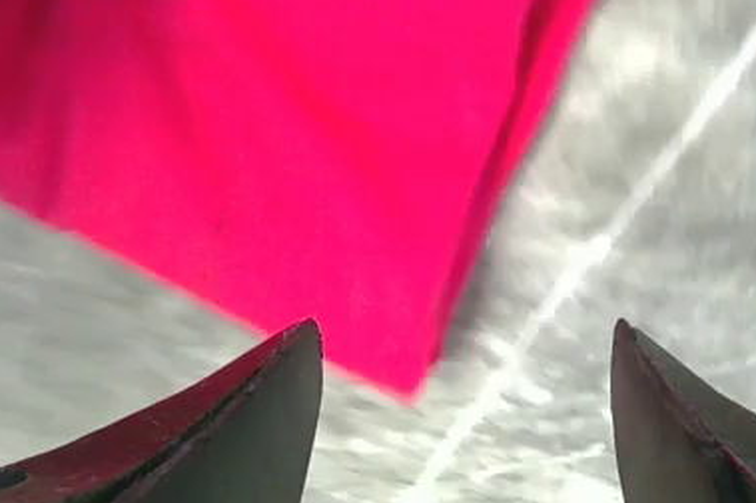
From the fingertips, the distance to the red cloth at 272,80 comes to 0.119 m.
